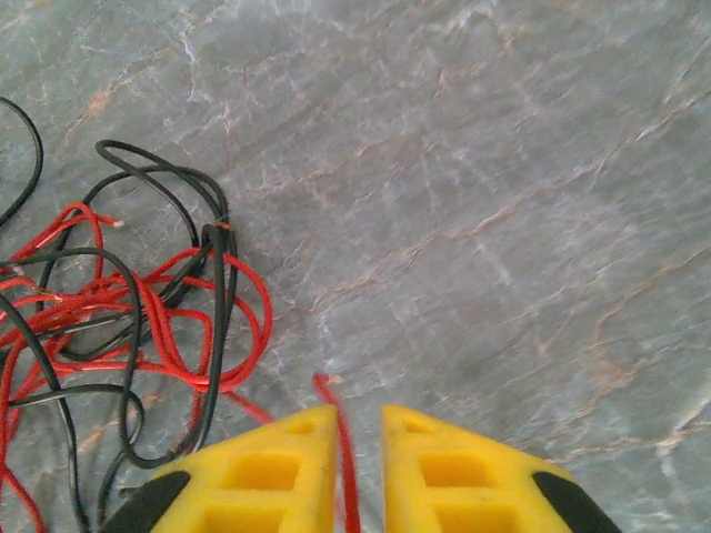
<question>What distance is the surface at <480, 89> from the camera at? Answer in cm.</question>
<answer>about 18.8 centimetres</answer>
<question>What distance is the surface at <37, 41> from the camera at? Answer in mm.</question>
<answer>about 268 millimetres</answer>
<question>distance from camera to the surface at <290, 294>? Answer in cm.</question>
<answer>about 19.0 centimetres</answer>
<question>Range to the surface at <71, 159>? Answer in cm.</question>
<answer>about 24.0 centimetres</answer>
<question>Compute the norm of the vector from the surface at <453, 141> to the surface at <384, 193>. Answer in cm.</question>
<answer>about 3.7 centimetres</answer>
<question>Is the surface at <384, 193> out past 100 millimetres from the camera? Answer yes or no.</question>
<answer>yes</answer>
